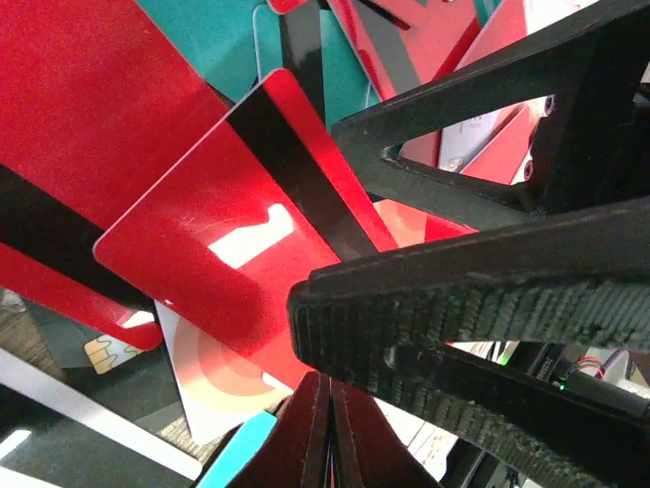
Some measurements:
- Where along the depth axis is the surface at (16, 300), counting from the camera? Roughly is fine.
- 7cm
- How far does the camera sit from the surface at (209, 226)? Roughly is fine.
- 9cm
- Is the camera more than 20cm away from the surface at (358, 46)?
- no
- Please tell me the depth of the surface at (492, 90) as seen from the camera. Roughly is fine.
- 9cm
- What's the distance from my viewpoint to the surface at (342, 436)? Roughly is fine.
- 6cm
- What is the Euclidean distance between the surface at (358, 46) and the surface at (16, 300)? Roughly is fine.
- 10cm
